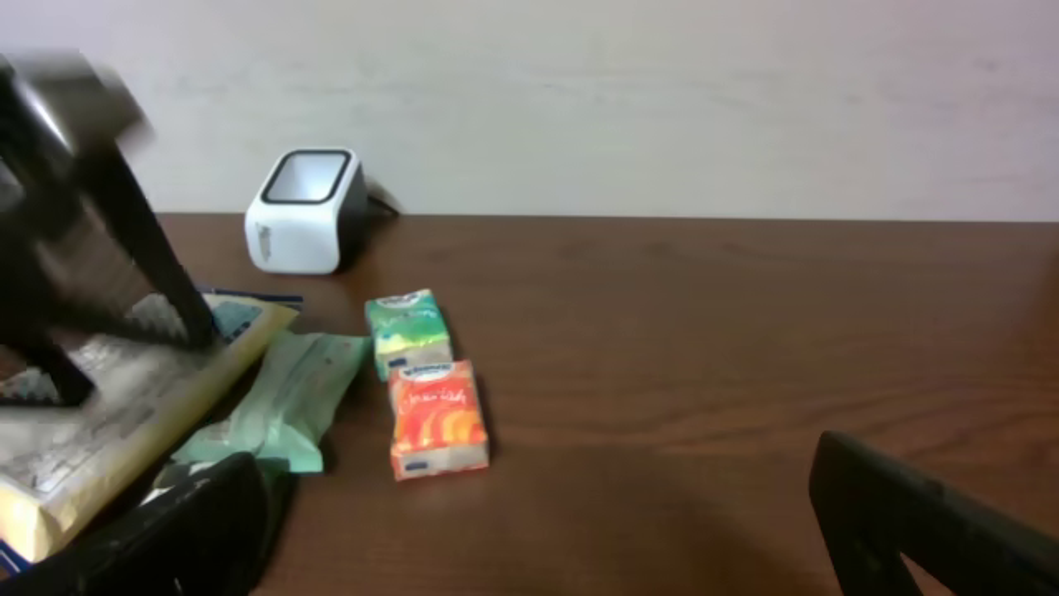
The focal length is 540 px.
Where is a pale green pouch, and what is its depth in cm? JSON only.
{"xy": [277, 422], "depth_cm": 29.2}
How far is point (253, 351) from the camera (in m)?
0.367
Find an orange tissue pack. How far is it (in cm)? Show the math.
Location: (439, 446)
Edge pixels: (396, 424), (481, 412)
Size in the image = √((481 - 396)² + (424 - 412)²) = 86 px
Real size ≈ 4.8 cm
Distance = focal length · real size / size in the image = 540 · 4.8 / 86 = 30.1 cm
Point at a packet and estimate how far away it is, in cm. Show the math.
Location: (409, 333)
Edge pixels: (374, 341), (443, 326)
Size in the image = √((443 - 374)² + (341 - 326)²) = 71 px
Real size ≈ 4.8 cm
Distance = focal length · real size / size in the image = 540 · 4.8 / 71 = 36.5 cm
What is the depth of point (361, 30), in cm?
52.8
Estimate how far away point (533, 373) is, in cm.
37.7
